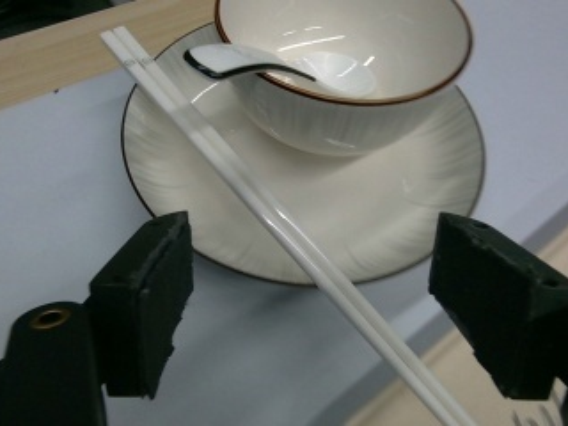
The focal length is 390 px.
Q1. I need to know if the spot at <435, 123> is closer than 12 centimetres to the camera.
A1. No.

Q2. I need to know if the spot at <508, 155> is closer than 40 centimetres to the camera.
A2. Yes.

Q3. I need to know if the spot at <197, 194> is closer than 30 centimetres to the camera.
A3. Yes.

Q4. I need to know if the spot at <229, 224> is closer than 10 centimetres to the camera.
A4. No.

Q5. I need to know if the spot at <45, 112> is closer than 10 centimetres to the camera.
A5. No.

